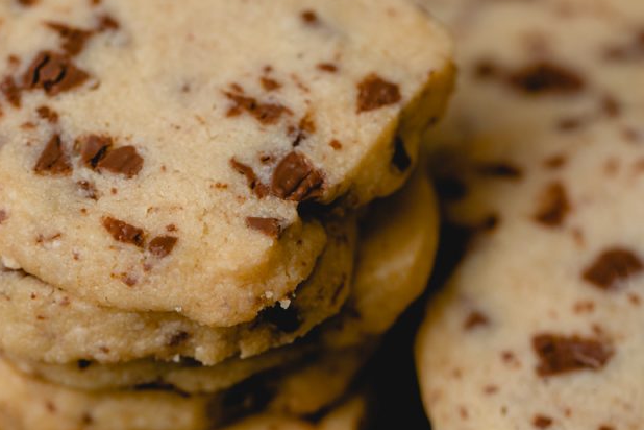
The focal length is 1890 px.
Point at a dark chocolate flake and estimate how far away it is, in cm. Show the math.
Pixel: (545, 79)
Edges: (506, 77), (583, 80)
Apparent size = √((583 - 506)² + (80 - 77)²) = 77 px
Actual size ≈ 1.0 cm
Distance = focal length × actual size / apparent size = 1890 × 1.0 / 77 = 24.5 cm
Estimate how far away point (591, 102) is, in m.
0.247
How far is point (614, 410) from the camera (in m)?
0.223
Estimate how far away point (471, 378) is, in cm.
22.8
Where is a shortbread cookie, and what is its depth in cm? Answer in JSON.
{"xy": [179, 109], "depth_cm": 21.7}
